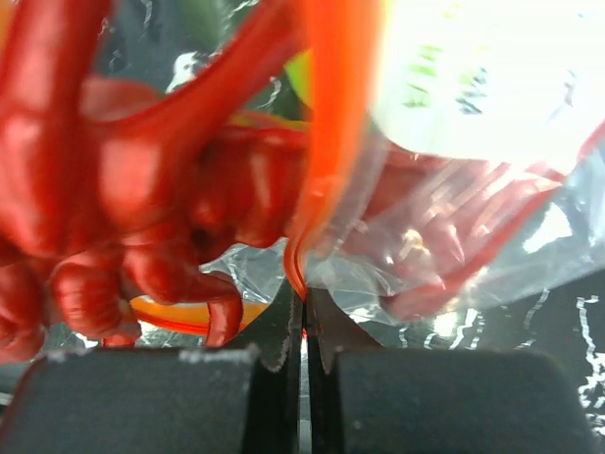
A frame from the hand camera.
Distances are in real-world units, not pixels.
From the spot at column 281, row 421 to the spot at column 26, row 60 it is 0.08 m.
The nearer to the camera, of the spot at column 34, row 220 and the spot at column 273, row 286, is the spot at column 34, row 220.
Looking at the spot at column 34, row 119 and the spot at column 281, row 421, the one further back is the spot at column 34, row 119.
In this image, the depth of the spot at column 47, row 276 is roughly 0.10 m.
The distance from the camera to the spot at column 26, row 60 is 0.07 m.
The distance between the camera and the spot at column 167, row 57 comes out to 0.21 m.
